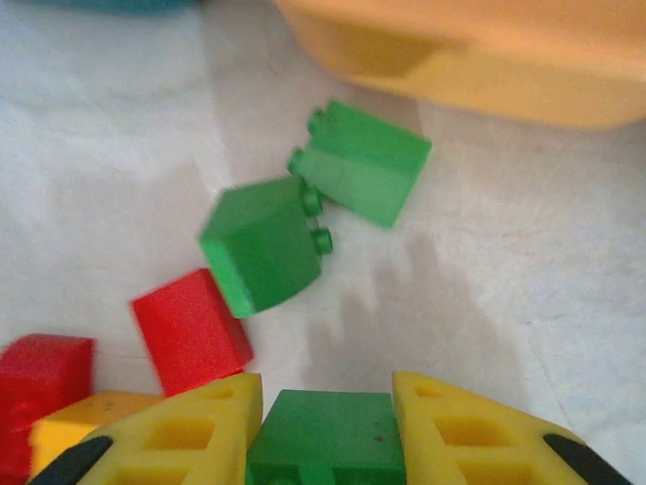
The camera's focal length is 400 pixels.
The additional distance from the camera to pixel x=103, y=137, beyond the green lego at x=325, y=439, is 93 mm.
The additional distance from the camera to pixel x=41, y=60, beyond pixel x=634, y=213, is 42 mm.
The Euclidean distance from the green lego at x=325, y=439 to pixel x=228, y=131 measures 122 mm.
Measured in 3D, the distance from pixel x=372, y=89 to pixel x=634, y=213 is 99 mm.
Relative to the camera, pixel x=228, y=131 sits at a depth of 157 mm.
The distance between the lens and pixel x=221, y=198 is 130 mm.
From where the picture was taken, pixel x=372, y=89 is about 148 mm away.
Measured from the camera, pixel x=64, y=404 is 146 mm away.
